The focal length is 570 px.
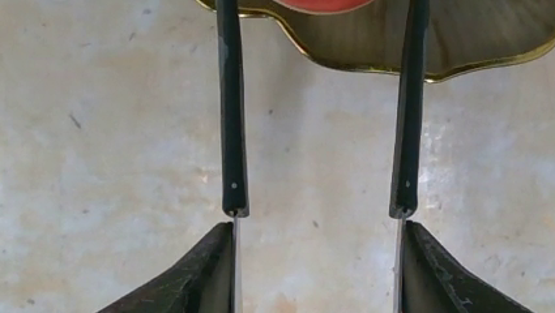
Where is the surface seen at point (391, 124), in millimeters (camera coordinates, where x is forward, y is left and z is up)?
(247, -51, 14)

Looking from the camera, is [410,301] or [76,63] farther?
[76,63]

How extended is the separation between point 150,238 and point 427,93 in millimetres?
139

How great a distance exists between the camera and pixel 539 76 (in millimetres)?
241

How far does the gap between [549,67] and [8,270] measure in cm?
25.7

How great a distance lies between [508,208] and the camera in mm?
251

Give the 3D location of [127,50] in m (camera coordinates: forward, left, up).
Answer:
(0.245, 0.062, 0.045)

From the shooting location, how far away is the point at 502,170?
248mm

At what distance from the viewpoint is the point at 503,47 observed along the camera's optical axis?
204mm

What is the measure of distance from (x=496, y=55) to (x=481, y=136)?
0.172 ft

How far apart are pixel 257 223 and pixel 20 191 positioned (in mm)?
103

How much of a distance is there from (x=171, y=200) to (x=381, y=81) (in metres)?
0.106

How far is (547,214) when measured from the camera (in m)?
0.251

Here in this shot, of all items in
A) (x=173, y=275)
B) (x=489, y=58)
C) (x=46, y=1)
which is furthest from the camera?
(x=46, y=1)

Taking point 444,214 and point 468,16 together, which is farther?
point 444,214

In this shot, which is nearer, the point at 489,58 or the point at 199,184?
the point at 489,58

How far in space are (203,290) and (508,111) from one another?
0.626ft

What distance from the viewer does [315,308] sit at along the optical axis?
0.262m

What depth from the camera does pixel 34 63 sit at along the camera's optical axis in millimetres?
247

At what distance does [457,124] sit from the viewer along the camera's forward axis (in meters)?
0.246

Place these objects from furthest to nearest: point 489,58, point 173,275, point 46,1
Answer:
point 46,1 > point 489,58 > point 173,275

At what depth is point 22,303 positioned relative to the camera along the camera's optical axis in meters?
0.265

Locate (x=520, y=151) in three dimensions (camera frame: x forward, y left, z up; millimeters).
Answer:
(247, -111, 2)
